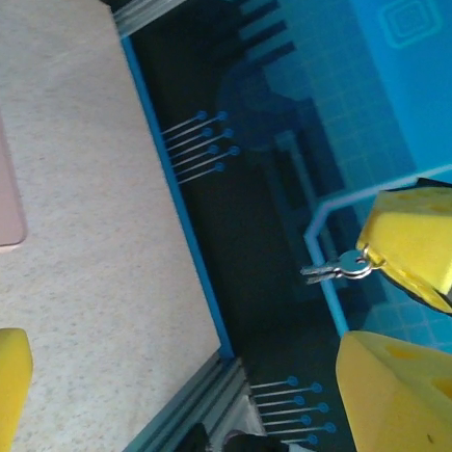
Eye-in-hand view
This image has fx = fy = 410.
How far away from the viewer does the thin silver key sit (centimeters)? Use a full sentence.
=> As far as I can tell, the thin silver key is 18.6cm from the camera.
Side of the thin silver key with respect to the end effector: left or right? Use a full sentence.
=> The thin silver key lies to the gripper's right.
